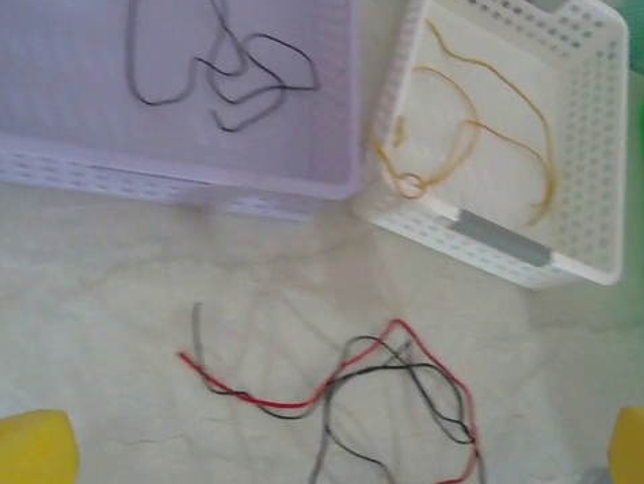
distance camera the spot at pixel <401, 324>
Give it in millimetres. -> Approximately 415 mm.
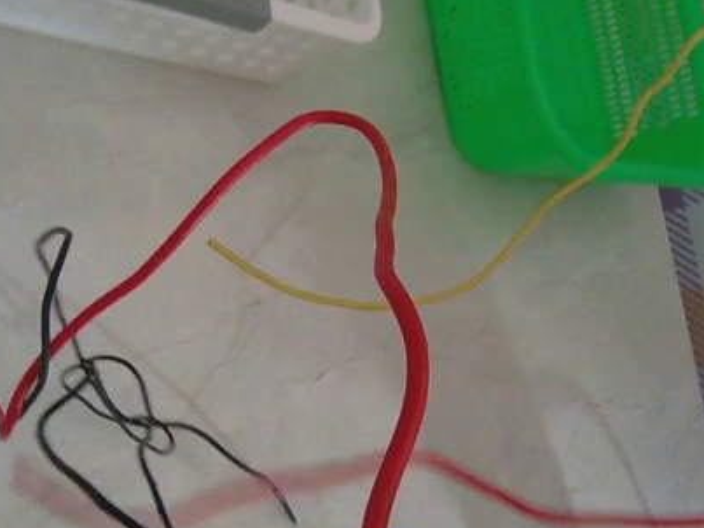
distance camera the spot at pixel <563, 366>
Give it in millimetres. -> Approximately 517 mm.
